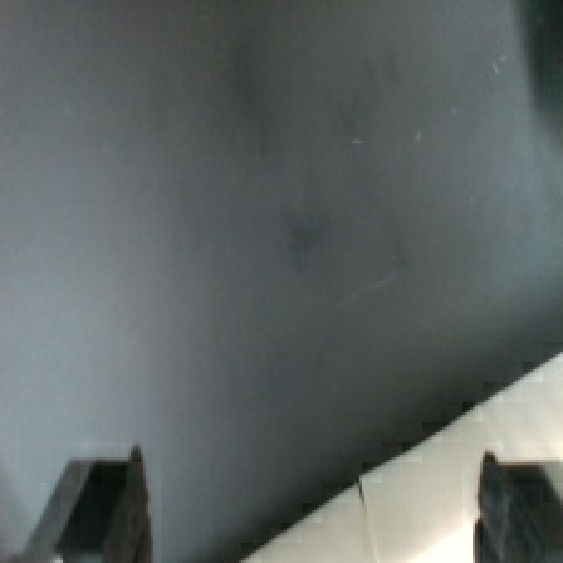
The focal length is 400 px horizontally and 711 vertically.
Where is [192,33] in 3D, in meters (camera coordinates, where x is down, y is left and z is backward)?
(-0.041, 0.028, -0.119)

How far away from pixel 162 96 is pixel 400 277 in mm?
89

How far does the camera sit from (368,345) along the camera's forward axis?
0.496 ft

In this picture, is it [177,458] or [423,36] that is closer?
[423,36]

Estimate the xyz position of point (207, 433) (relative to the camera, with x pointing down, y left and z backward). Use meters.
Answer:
(0.034, 0.030, -0.152)

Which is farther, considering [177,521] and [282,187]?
[177,521]

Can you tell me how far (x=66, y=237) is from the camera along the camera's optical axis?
0.13 m

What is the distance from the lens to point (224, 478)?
15.8 centimetres

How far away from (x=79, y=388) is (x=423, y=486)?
0.424ft

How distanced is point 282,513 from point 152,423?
0.06 metres

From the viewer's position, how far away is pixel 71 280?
132mm

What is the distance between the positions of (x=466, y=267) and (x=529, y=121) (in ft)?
0.11

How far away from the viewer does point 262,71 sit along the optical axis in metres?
0.12

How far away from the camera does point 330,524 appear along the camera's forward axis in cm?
16.0

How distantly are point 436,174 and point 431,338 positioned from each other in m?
0.04

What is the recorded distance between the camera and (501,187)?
14.2cm

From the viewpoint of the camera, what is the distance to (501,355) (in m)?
0.16

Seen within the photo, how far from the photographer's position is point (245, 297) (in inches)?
5.54

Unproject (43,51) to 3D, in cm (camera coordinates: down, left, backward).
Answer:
(-3.7, 7.0, -11.5)

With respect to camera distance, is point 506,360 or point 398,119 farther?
point 506,360

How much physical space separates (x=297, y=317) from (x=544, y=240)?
0.09 m
